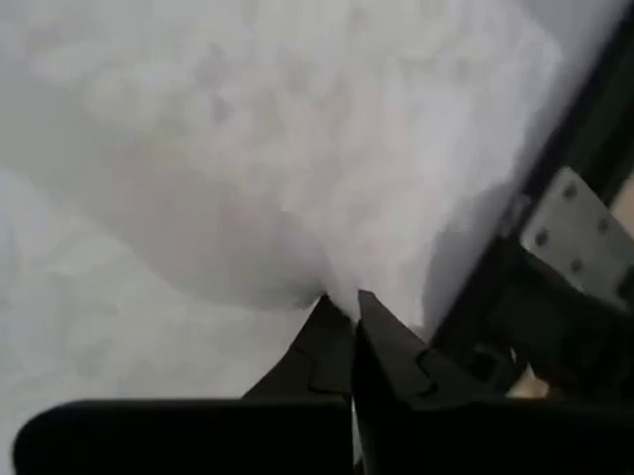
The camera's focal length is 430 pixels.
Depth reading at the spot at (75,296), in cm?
14.1 cm
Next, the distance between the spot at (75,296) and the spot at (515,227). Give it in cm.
22.4 cm
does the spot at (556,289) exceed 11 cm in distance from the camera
yes
